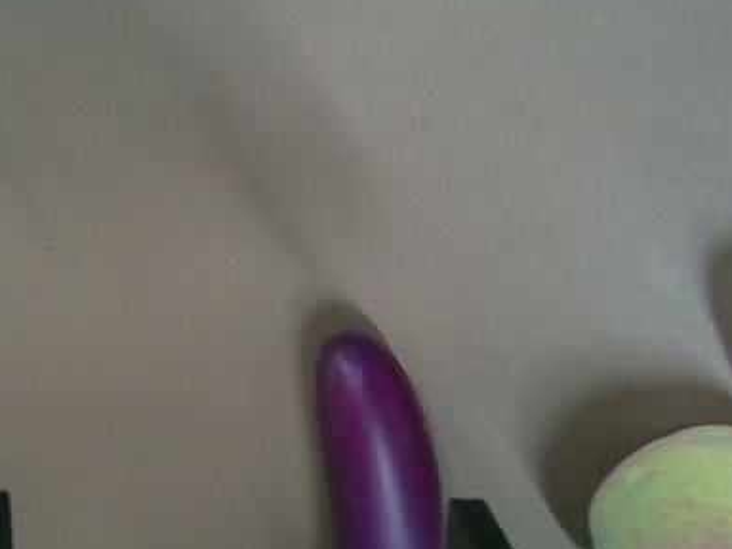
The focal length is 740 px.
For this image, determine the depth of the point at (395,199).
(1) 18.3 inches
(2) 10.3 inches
(2)
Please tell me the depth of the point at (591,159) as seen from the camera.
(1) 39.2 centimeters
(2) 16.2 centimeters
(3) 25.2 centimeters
(3)
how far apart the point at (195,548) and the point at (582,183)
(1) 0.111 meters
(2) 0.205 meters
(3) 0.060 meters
(2)
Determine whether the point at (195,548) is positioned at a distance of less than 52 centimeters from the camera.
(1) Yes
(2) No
(1)
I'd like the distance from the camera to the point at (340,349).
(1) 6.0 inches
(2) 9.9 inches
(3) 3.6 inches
(2)
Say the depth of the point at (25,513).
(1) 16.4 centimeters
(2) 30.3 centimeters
(2)
